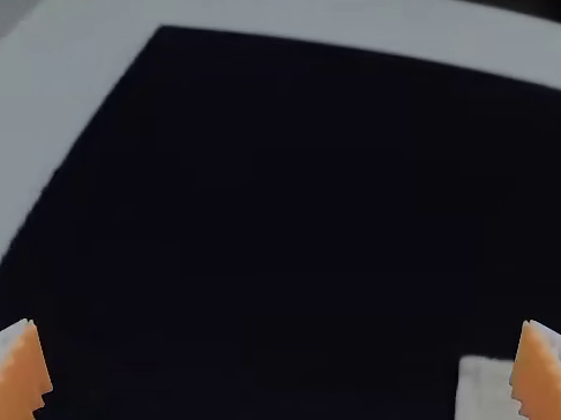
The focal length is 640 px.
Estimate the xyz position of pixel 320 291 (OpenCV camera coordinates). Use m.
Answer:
(0.027, 0.055, 0.431)

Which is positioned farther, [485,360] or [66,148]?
[66,148]

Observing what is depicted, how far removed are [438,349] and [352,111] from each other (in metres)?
0.28

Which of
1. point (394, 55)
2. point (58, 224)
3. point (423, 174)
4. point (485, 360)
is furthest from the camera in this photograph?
point (394, 55)

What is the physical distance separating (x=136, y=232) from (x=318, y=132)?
0.659 ft

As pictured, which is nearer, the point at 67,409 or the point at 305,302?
the point at 67,409

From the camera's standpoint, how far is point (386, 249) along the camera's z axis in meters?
0.47

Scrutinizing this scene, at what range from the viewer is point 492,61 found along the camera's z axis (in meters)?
0.75

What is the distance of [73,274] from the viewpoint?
427 mm

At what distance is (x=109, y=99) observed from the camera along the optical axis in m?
0.60

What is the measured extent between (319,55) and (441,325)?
1.238ft

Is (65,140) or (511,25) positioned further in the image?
(511,25)

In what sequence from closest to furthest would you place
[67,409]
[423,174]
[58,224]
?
[67,409], [58,224], [423,174]

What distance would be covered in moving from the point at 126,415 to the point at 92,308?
3.43 inches

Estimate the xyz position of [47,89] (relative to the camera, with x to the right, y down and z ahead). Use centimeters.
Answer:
(-24.8, -13.1, 62.7)

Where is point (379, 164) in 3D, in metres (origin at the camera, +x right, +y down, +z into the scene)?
(0.085, -0.040, 0.546)

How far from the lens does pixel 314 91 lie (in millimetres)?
631

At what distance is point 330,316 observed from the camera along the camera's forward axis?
16.34 inches

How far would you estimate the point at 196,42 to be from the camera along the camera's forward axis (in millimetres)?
697

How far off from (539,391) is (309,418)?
260 millimetres

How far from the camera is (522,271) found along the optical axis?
45.9 cm

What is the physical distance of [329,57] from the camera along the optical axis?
69.1 centimetres

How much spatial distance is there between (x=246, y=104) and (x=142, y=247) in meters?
0.21
